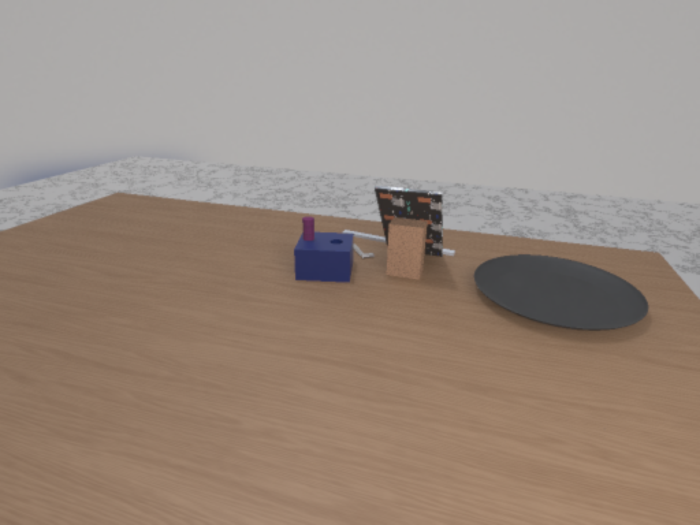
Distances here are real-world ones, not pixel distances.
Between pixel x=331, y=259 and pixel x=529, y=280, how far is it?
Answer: Around 351 mm.
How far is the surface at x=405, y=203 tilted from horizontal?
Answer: Around 51°.
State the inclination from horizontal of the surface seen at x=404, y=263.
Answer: Around 90°.
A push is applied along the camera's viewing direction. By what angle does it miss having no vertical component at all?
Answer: Around 24°.
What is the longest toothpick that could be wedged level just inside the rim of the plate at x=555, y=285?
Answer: Around 256 mm.
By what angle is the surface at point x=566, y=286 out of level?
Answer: Around 0°.
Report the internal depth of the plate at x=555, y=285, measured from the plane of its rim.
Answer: Around 18 mm.
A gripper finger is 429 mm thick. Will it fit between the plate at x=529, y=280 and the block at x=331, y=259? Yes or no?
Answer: No.
